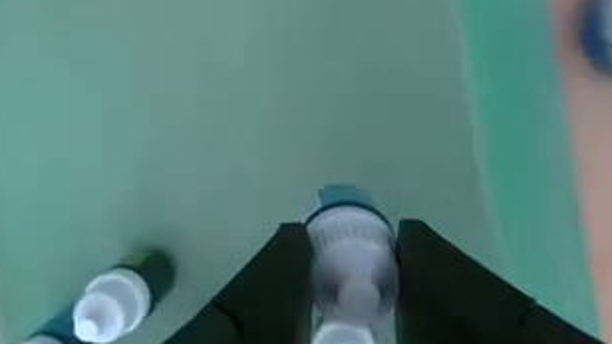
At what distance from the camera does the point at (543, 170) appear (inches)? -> 7.9 inches
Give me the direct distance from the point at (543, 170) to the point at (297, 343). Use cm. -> 15.3 centimeters
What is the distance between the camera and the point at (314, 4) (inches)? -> 7.8 inches
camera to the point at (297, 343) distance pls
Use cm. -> 6.7 centimeters
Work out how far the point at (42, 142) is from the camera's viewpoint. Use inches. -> 8.3 inches
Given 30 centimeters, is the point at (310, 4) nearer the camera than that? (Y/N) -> Y
